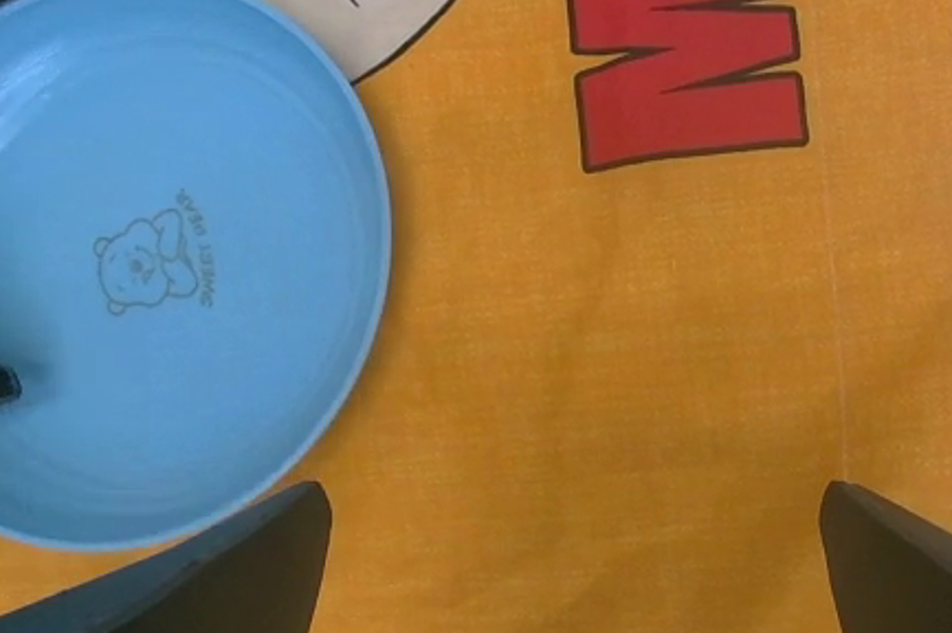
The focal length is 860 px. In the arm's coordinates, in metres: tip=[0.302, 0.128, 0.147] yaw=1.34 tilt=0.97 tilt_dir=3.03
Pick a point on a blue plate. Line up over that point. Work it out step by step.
Blue plate: at (128, 203)
Spot straight below the gripper: (640, 482)
Offset right in the image: about -0.187 m
Offset up in the image: about 0.103 m
Image right, in the arm's axes = (cos(yaw), sin(yaw)) = (cos(1.34), sin(1.34)) = (0.229, 0.973)
Image up, in the arm's axes = (-sin(yaw), cos(yaw)) = (-0.973, 0.229)
Move = offset right * image right + offset up * image up = -0.187 * (0.229, 0.973) + 0.103 * (-0.973, 0.229) = (-0.143, -0.158) m
Target = tip + move = (0.302, 0.128) + (-0.143, -0.158) = (0.159, -0.030) m
Distance to move = sqrt((-0.143)^2 + (-0.158)^2) = 0.213 m
Lined up already (within 0.02 m)? 0.213 >= 0.02, so no
